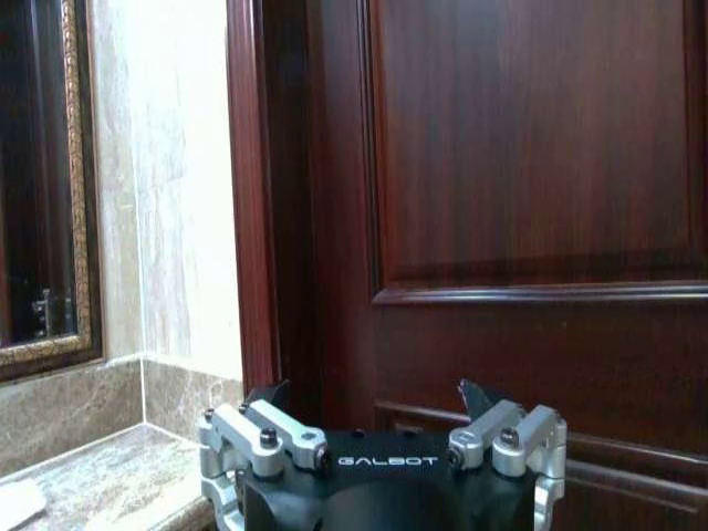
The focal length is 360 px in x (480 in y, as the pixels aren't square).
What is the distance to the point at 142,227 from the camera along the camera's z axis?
32.46 inches

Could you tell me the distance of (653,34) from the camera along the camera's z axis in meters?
0.39

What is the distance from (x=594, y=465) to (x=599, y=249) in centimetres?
19.7

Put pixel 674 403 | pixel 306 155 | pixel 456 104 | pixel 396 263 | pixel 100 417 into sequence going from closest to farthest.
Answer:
pixel 674 403
pixel 456 104
pixel 396 263
pixel 306 155
pixel 100 417

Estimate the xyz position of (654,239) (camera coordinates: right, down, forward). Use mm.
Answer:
(329, -26, 391)

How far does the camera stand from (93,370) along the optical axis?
29.24 inches

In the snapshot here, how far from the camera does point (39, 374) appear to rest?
673 millimetres

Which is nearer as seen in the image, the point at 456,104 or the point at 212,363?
the point at 456,104

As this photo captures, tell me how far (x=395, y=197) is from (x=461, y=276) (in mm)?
139

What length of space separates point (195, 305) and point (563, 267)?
0.64 m

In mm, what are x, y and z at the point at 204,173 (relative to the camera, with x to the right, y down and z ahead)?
(-295, -142, 692)

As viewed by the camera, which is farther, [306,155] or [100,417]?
[100,417]

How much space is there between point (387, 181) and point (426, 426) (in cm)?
29.2

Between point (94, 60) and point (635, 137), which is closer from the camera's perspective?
point (635, 137)

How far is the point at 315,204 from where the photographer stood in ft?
2.13

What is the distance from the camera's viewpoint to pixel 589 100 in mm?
420

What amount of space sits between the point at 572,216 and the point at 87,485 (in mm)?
800

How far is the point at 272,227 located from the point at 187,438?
1.289 ft

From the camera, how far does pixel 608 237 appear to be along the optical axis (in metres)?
0.41

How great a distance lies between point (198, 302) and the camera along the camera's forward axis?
0.71m

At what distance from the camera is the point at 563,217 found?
1.440 feet

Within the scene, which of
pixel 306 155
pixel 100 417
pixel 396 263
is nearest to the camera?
pixel 396 263

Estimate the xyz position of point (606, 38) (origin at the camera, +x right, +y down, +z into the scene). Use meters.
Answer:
(0.287, -0.200, 0.408)
